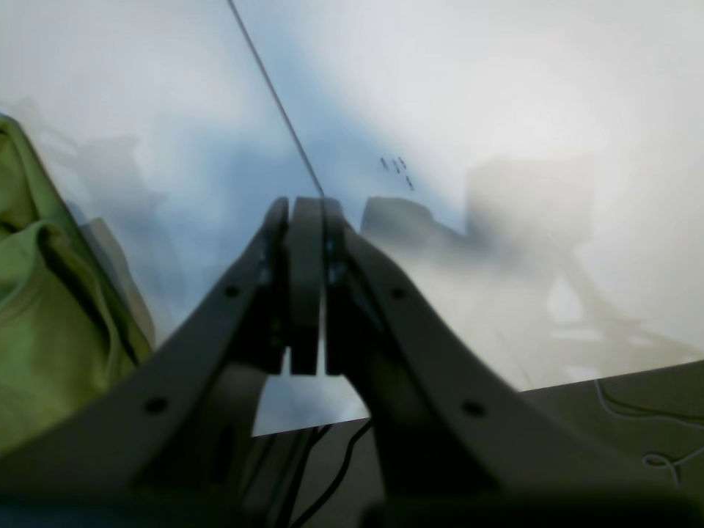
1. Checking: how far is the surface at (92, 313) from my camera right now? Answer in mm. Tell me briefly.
The scene depth at the surface at (92, 313) is 231 millimeters.
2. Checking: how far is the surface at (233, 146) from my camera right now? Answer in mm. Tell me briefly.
The scene depth at the surface at (233, 146) is 178 millimeters.
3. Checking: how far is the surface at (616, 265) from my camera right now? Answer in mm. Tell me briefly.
The scene depth at the surface at (616, 265) is 170 millimeters.
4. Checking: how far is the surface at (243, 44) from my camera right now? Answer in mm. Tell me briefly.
The scene depth at the surface at (243, 44) is 160 millimeters.
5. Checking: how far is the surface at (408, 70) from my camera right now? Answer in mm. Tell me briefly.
The scene depth at the surface at (408, 70) is 154 millimeters.
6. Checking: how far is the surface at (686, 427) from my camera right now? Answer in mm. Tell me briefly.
The scene depth at the surface at (686, 427) is 192 millimeters.
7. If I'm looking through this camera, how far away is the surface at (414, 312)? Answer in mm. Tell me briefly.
The surface at (414, 312) sits 78 millimeters from the camera.
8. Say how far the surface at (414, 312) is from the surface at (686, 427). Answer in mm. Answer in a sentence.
Between the surface at (414, 312) and the surface at (686, 427), the distance is 188 millimeters.
